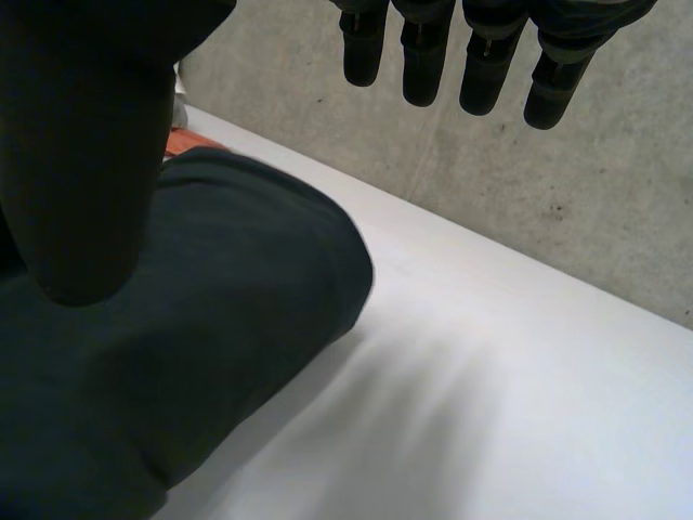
camera depth of the surface at x=339, y=88 = 711 millimeters
spatial distance the surface at x=512, y=264 to the surface at x=339, y=88 = 402 millimeters
the surface at x=614, y=315 observed depth = 487 millimeters
the surface at x=628, y=137 z distance from camera = 515 millimeters
